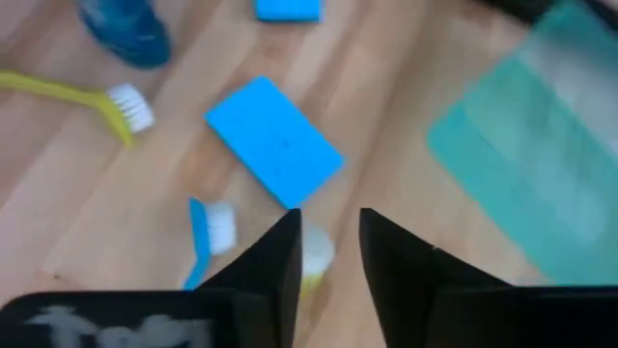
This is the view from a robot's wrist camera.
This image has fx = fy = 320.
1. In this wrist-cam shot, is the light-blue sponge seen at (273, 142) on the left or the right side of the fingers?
Left.
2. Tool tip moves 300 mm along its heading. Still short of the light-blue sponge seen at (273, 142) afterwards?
No.
